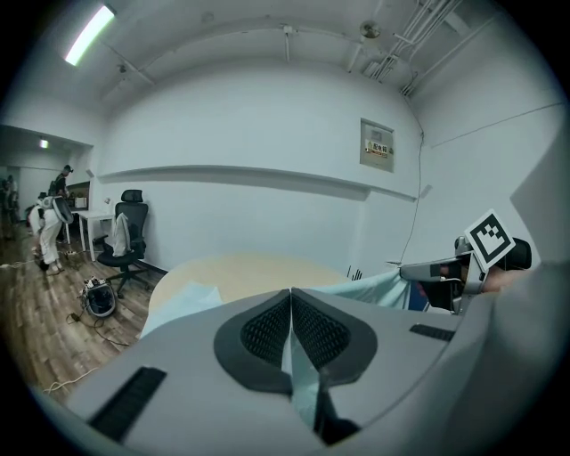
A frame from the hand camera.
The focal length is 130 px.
From this vantage point, how far off is the round table @ <251, 268>?
About 0.76m.

From this vantage point, how far off is the spot at <177, 191>?
About 1.36m.

From this vantage point, how far off is the spot at <178, 207>?
About 1.39m.

From this vantage point, how far off is the spot at <324, 262>?
About 1.46m.

From this vantage point, how far off is the spot at <264, 125>?
About 1.13m.

From this vantage point, how far off is the spot at <302, 206>?
About 1.38m.

